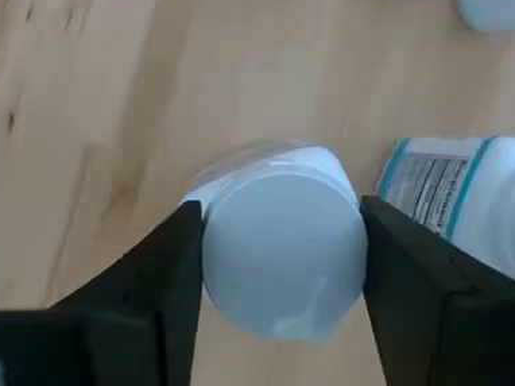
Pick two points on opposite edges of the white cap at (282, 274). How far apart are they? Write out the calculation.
Actual size: about 3.9 cm
Edge pixels: (280, 338), (288, 163)
Size in pixels = sqrt((288 - 280)^2 + (338 - 163)^2) = 175 px
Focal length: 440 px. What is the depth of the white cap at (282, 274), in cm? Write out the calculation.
Distance from the camera = focal length * actual size / size in pixels = 440 * 3.9 / 175 = 9.8 cm
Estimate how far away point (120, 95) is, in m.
0.311
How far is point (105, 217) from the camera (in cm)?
31.2
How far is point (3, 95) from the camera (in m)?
0.297
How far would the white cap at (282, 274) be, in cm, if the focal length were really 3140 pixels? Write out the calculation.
Distance from the camera = focal length * actual size / size in pixels = 3140 * 3.9 / 175 = 70.0 cm
